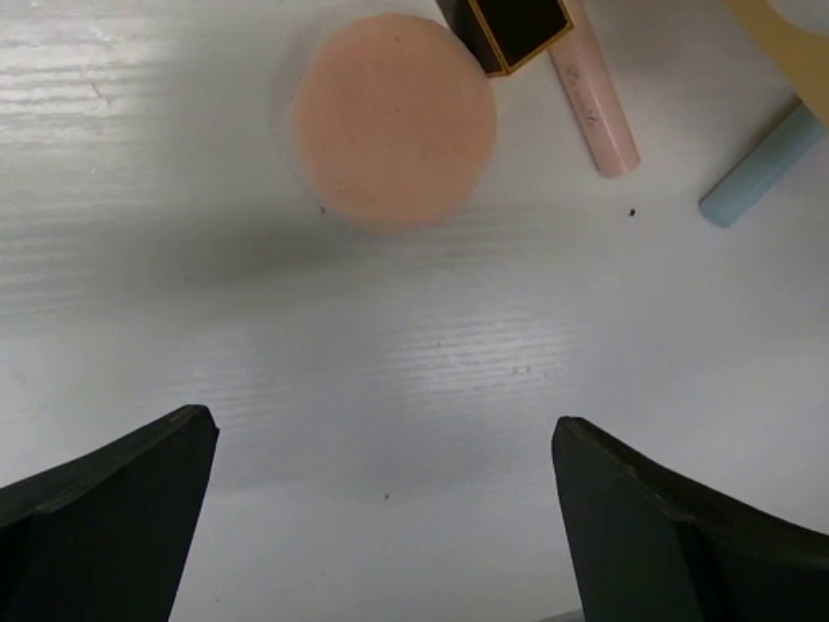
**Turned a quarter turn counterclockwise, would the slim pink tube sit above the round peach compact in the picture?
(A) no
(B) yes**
B

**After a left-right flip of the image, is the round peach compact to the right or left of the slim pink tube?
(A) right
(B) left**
A

